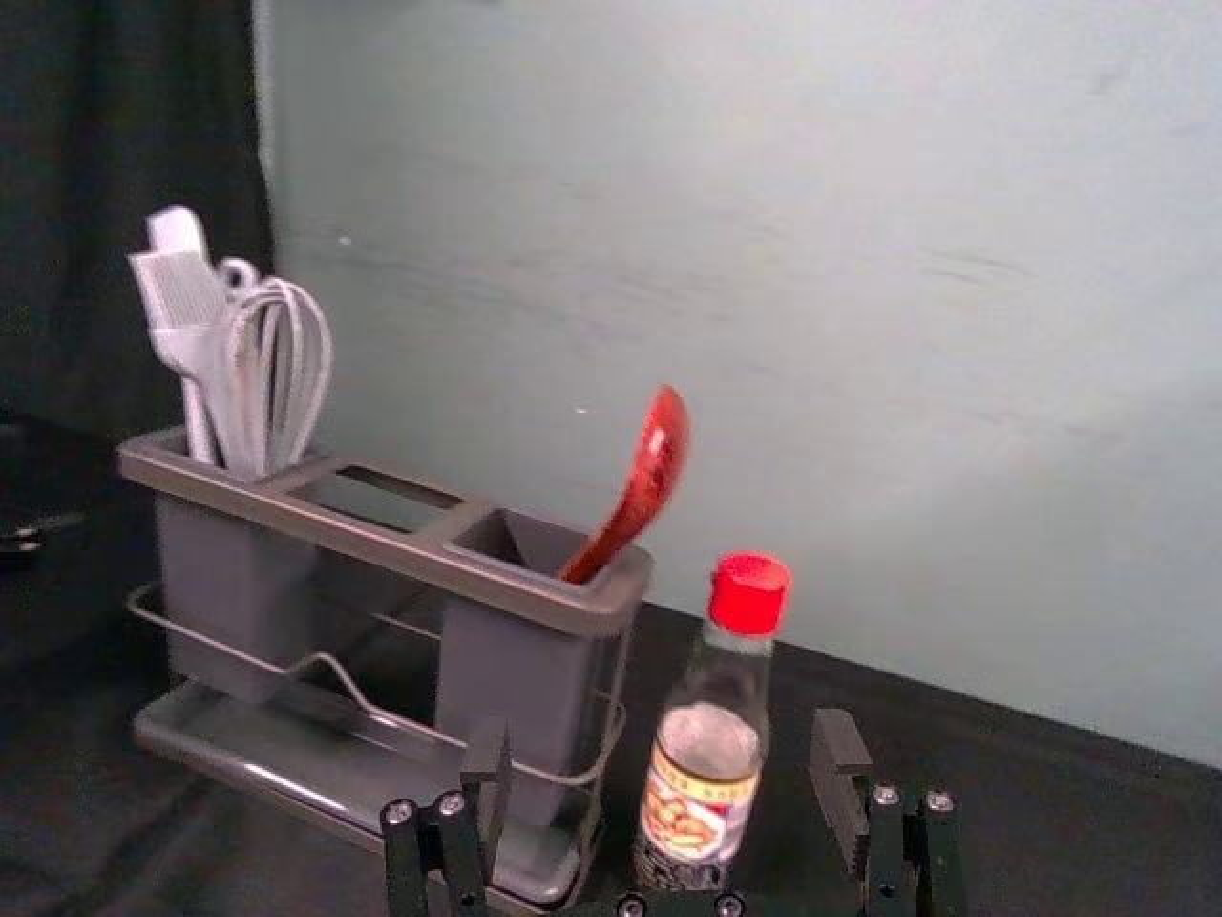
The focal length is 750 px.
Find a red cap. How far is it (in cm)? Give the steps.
Pixel: (753, 583)
Edges: (737, 632), (759, 555)
Span in the image = sqrt((759 - 737)^2 + (632 - 555)^2) = 80 px
True span: about 3.1 cm
Distance = focal length * true span / span in the image = 750 * 3.1 / 80 = 29.1 cm
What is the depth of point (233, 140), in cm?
83.5
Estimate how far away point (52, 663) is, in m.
0.422
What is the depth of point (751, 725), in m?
0.298
